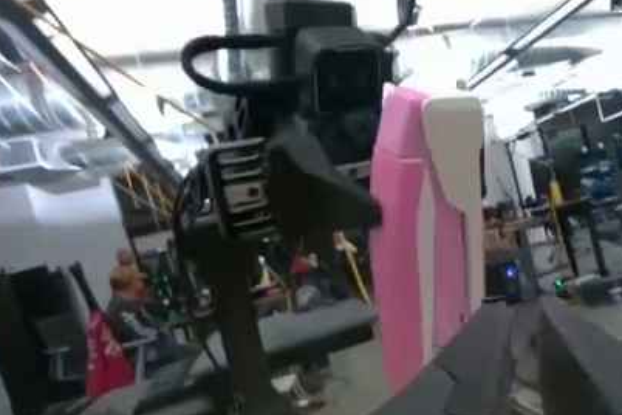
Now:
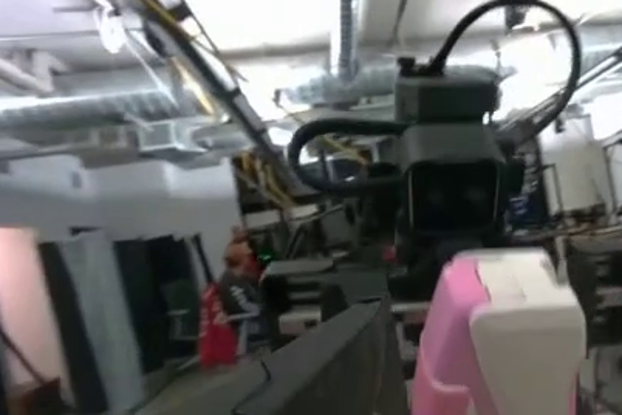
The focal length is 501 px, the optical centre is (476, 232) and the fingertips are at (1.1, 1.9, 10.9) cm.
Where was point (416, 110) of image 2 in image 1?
[284, 25]
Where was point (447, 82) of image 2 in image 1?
[311, 1]
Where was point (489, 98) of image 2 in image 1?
[341, 13]
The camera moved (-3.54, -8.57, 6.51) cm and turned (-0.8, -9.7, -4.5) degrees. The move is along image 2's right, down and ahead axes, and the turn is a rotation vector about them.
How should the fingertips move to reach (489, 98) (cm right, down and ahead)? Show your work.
Same point in image 1: (341, 13)
Lens distortion: small
With the camera's turn undone = (341, 13) rotated by (0.8, 9.7, 4.5) degrees = (445, 4)
Shift in y = 4 - 98 = -94 px
Pixels from centre = 4 - 232 = -228 px
Depth = (focal length × move down - pixels from centre × move ahead) / shift = (501 × (-8.57) - (-228) × 6.51) / (-94) = (-4293.57 - (-1484.28)) / (-94) = -2809.29 / (-94) = 29.9 cm
Right of the camera = (x - centre x) × depth / focal length = (489 - 476) × 29.9 / 501 = 0.8 cm
Down from the camera = (y - centre y) × depth / focal length = (98 - 232) × 29.9 / 501 = -8.0 cm
Offset = (right, down, depth) - fingertips = (0.8, -8.0, 29.9) - (1.1, 1.9, 10.9) = (-0.3, -9.9, 19.0) cm
Is that point where the fingertips would close? no
